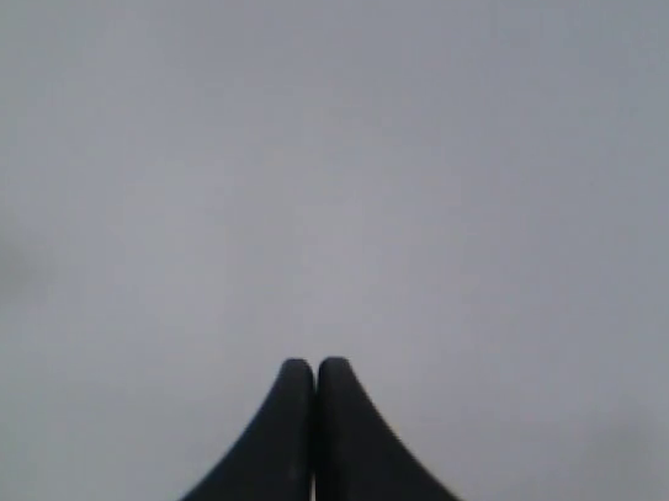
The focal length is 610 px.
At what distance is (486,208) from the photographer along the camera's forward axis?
2.076 feet

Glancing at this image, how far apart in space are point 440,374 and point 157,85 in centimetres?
42.1

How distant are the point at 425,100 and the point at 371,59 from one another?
0.07 m

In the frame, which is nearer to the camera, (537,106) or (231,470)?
(231,470)

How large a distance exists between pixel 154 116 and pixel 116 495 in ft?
1.36

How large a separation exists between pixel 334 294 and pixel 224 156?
7.19 inches

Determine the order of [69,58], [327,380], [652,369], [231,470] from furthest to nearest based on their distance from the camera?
[652,369] > [69,58] > [327,380] > [231,470]

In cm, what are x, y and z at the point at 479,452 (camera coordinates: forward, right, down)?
(69.0, 16.2, 22.5)

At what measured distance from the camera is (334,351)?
25.76 inches

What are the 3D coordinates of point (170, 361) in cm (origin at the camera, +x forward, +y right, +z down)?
(64.7, -17.5, 11.8)

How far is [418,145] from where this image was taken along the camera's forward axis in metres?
0.61

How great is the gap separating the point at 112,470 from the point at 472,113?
53.9 centimetres

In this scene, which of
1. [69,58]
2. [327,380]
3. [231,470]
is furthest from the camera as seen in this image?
[69,58]

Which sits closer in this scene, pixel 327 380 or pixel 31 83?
pixel 327 380

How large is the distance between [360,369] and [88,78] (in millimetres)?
405

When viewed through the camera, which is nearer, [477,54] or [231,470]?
[231,470]

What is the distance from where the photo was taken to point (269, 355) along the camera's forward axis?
2.148 feet

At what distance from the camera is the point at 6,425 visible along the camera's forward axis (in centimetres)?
64.8

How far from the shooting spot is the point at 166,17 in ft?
1.89

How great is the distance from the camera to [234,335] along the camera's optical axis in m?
0.65

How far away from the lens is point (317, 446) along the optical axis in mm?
103

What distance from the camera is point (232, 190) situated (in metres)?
0.61

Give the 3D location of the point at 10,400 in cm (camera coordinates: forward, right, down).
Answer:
(64.2, -34.2, 15.8)
